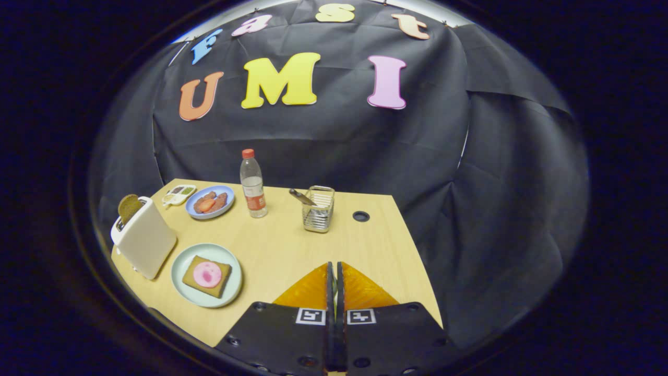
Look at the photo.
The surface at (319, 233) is 0 cm above the table.
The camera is 35 cm above the table.
